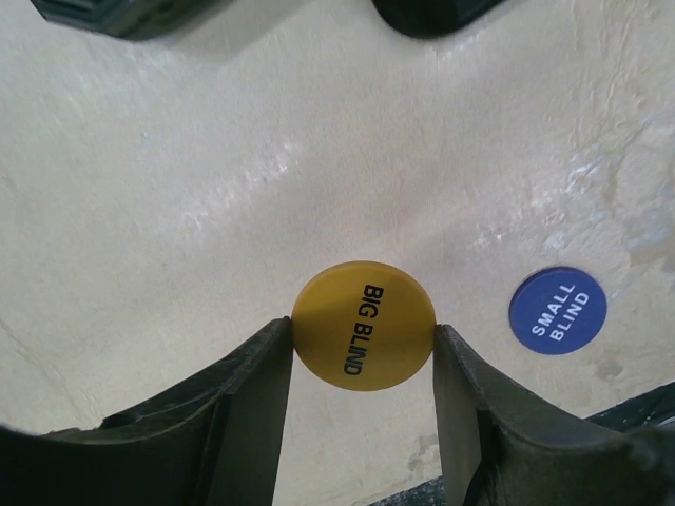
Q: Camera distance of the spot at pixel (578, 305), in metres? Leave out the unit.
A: 0.212
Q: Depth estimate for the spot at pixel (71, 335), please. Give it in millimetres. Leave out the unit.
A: 258
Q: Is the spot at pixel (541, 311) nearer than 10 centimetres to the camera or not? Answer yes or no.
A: No
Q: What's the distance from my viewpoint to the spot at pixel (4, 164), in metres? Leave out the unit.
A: 0.228
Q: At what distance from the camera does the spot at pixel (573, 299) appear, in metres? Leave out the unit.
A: 0.212
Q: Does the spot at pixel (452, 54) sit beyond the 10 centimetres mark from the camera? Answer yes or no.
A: Yes
